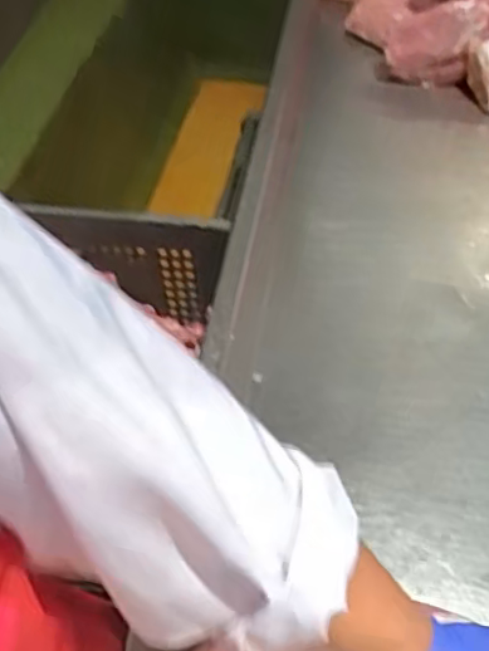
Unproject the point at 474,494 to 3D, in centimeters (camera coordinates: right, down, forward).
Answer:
(21.1, 15.5, 61.7)

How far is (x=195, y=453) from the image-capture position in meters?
0.319

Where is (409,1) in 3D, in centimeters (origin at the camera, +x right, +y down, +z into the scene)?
(26.5, -49.4, 120.0)

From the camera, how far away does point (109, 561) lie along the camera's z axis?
304 mm

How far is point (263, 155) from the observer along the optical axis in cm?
99.8

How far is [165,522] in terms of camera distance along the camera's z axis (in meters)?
0.303

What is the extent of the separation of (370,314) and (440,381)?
115 mm

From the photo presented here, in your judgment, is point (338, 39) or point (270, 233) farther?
point (338, 39)

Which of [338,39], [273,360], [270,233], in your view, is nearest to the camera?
[273,360]

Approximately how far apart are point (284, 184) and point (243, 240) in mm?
127

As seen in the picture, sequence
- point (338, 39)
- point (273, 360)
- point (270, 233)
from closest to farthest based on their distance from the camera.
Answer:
point (273, 360)
point (270, 233)
point (338, 39)

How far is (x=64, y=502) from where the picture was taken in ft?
0.914

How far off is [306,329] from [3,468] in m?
0.520

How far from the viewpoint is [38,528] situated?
0.298 m

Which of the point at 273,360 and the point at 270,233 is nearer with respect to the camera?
the point at 273,360

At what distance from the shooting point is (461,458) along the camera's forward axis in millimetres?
650

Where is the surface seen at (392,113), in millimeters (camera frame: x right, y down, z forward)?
(222, -301, 1096)

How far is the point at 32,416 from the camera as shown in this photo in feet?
0.861

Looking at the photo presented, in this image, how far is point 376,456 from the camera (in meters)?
0.655

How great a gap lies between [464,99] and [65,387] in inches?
38.63

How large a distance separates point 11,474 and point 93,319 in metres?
0.068

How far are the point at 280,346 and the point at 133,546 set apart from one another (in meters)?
0.471
